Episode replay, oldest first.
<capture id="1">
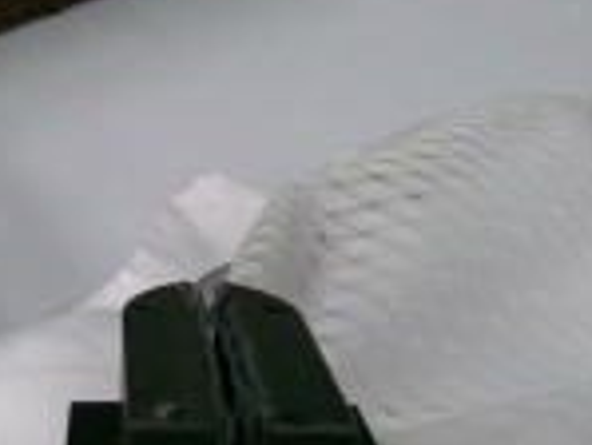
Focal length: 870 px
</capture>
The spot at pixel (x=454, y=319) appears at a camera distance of 0.189 m.
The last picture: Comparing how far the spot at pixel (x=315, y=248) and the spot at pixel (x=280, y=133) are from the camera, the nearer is the spot at pixel (x=315, y=248).
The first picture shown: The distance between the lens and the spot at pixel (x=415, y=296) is 0.185 m.
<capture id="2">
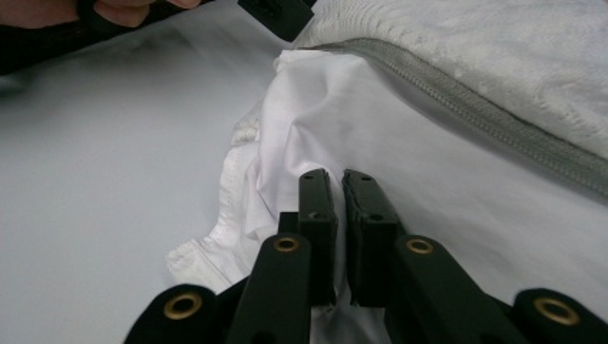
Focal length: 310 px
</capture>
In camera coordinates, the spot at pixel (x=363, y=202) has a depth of 0.083 m.
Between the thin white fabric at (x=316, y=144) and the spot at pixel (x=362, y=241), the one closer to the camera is the spot at pixel (x=362, y=241).
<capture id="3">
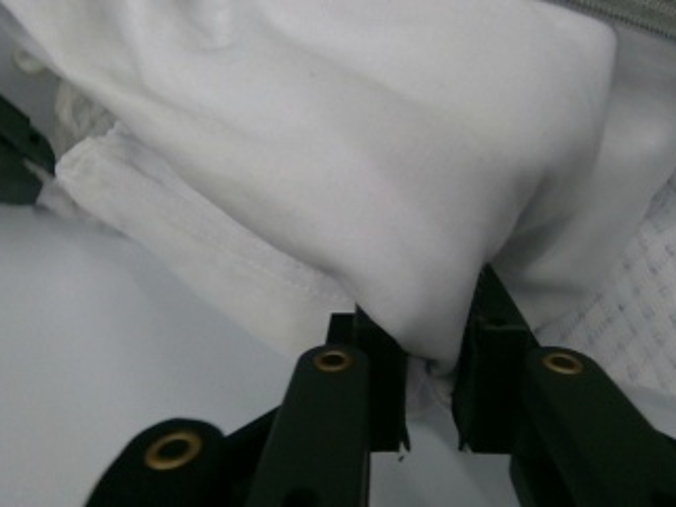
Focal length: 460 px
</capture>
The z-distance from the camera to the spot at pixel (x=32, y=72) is 0.218 m.
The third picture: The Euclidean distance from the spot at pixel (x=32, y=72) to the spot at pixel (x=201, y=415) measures 0.186 m.
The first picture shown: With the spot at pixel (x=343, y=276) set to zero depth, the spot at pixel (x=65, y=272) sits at 0.071 m.
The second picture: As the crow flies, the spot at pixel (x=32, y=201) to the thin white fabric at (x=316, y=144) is 0.165 m.
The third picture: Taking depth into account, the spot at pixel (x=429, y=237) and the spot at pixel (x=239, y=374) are 0.074 m apart.
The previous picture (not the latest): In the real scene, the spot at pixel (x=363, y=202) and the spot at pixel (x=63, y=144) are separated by 0.207 m, point to point.
